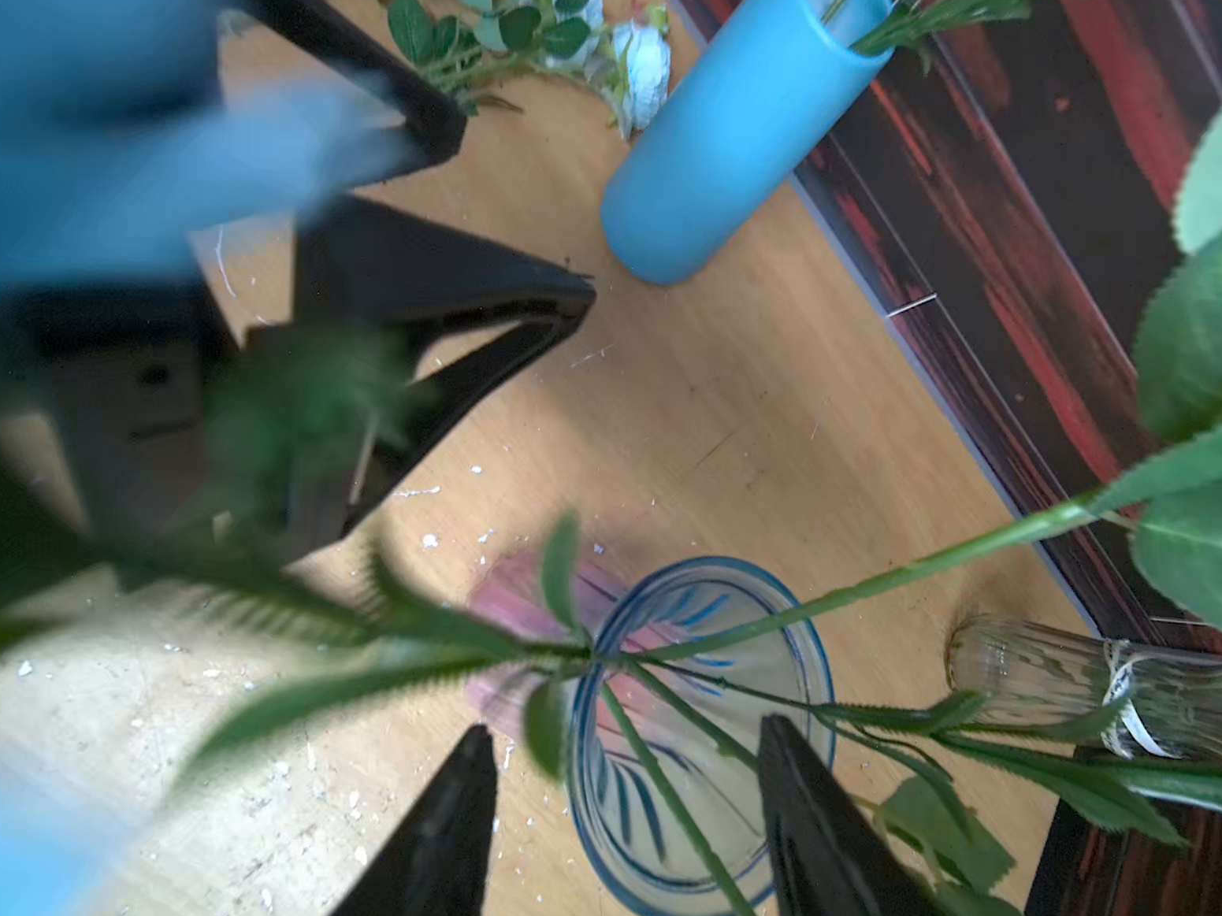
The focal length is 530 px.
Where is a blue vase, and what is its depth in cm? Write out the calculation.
Position in the image: (777, 79)
Opposite edges: (690, 72), (800, 160)
Span in the image = √((800 - 690)² + (160 - 72)²) = 141 px
Actual span ≈ 8.3 cm
Depth = focal length · actual span / span in the image = 530 · 8.3 / 141 = 31.2 cm
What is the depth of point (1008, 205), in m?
0.450
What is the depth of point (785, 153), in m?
0.317
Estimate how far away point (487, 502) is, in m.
0.361
